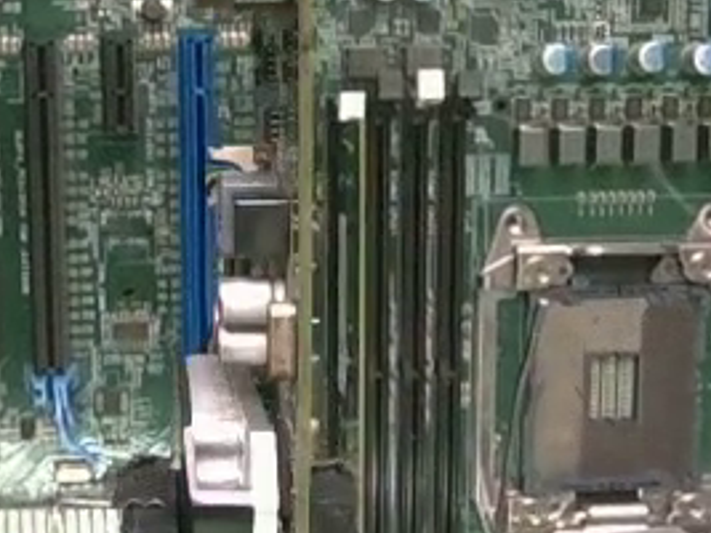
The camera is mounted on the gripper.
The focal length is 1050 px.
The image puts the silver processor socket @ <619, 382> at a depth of 31.6 cm.
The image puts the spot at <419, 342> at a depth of 30.0 cm.
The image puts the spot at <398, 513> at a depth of 30.9 cm.
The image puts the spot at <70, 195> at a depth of 27.6 cm.
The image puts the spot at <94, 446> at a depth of 29.0 cm.
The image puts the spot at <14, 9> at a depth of 26.4 cm.
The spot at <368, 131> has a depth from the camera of 27.7 cm.
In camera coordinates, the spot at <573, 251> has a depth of 30.1 cm.
